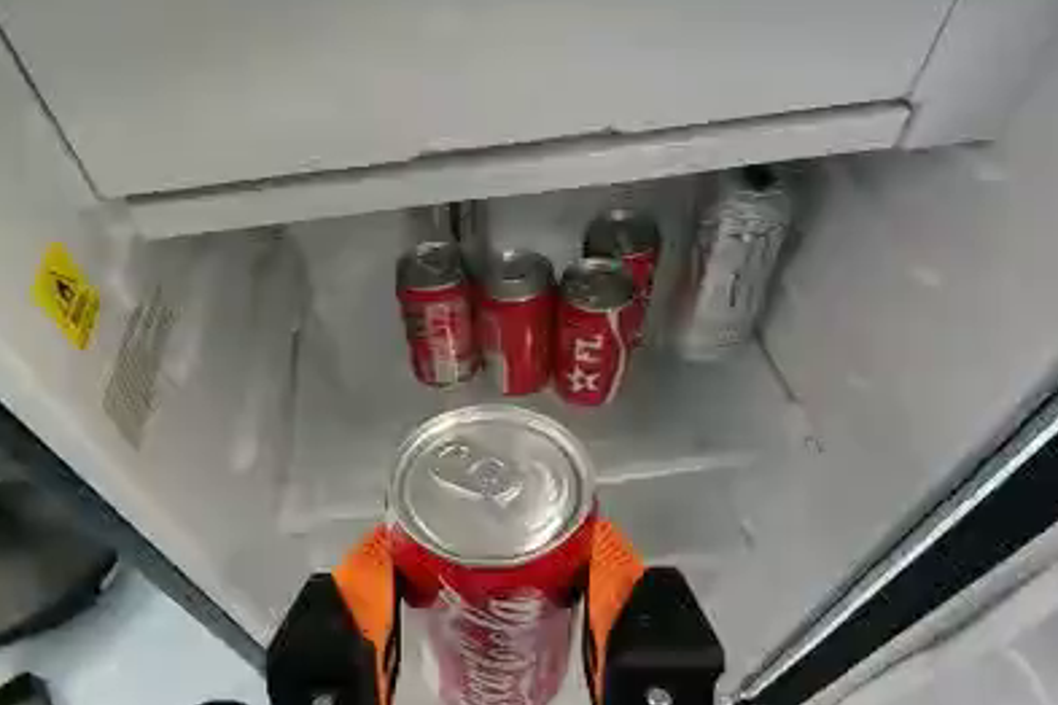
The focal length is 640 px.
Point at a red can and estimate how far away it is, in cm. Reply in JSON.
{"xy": [434, 291], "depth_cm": 44.5}
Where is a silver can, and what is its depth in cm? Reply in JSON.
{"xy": [733, 254], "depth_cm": 43.4}
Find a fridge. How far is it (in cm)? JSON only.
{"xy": [195, 57], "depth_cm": 21.2}
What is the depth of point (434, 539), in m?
0.146
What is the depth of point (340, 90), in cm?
22.8
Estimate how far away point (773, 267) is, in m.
0.481
